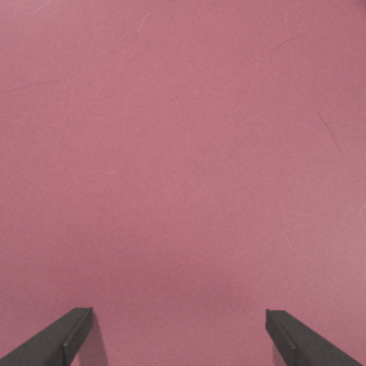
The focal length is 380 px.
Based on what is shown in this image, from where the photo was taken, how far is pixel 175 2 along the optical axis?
0.491 feet

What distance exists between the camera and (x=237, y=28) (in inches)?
6.05

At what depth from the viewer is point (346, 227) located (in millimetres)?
158

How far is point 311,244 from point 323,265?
0.40 inches

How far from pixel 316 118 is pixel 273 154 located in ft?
0.080

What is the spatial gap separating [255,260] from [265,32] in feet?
0.306

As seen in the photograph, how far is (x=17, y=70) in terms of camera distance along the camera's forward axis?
0.453 feet

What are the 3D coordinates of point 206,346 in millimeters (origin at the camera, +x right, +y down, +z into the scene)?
(9, 63, 146)

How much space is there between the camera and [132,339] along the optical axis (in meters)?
0.141

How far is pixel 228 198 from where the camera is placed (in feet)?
0.492

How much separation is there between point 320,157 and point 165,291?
8.3 cm

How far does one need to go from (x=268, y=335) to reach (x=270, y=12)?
0.131m

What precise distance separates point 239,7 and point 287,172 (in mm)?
70

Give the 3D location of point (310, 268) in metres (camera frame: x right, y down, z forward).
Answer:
(0.052, 0.035, 0.155)

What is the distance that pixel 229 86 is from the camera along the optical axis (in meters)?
0.152

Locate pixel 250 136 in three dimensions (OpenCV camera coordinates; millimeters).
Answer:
(27, -19, 153)

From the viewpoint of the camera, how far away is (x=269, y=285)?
0.152 m

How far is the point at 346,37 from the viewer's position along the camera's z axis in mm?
162
